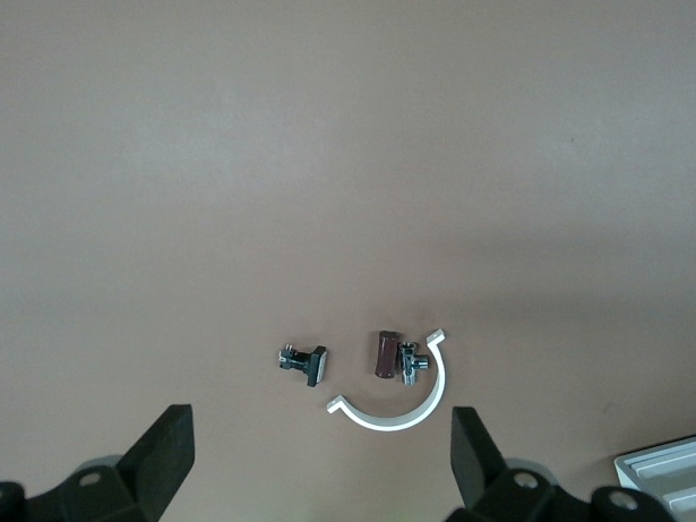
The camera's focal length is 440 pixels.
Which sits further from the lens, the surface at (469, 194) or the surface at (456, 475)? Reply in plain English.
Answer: It's the surface at (469, 194).
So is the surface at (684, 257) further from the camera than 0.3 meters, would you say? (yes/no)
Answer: Yes.
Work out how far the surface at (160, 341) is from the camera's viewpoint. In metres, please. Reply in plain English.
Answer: 0.638 meters from the camera.
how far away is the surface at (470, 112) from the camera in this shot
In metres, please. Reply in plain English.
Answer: I'd estimate 0.565 meters.
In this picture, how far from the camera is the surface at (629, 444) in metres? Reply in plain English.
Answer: Depth: 0.635 meters.
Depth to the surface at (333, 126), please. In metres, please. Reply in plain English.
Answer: Around 0.575 meters.
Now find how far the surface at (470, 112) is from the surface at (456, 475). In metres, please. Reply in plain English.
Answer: Roughly 0.510 meters in a straight line.
